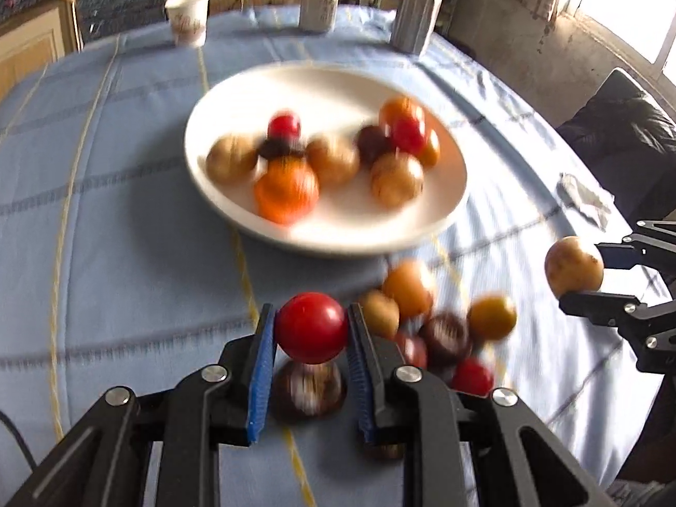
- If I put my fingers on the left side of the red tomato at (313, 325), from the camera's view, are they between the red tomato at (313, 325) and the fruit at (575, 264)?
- no
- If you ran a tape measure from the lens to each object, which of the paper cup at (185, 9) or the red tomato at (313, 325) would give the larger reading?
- the paper cup
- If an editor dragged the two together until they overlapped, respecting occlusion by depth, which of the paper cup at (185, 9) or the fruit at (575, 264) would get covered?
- the paper cup
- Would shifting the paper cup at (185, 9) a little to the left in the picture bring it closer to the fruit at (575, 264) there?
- no
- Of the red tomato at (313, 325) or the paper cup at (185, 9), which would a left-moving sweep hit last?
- the paper cup
